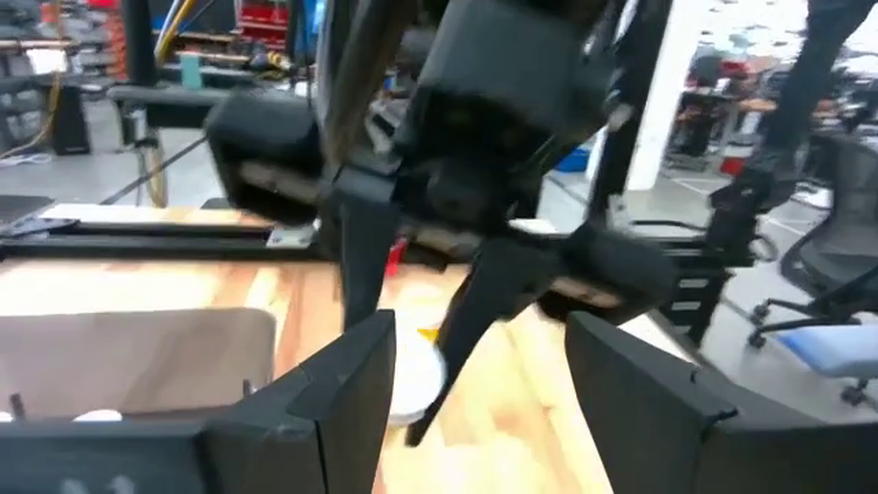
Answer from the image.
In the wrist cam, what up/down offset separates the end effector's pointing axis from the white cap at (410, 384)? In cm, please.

2.9 centimetres down.

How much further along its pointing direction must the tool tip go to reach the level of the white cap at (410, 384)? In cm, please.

Approx. 1.6 centimetres.

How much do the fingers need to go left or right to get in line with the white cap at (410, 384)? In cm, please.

It comes to 2.0 centimetres left.

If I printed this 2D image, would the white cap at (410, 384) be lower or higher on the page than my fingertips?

In the 2D image, the white cap at (410, 384) appears lower than the fingertips.

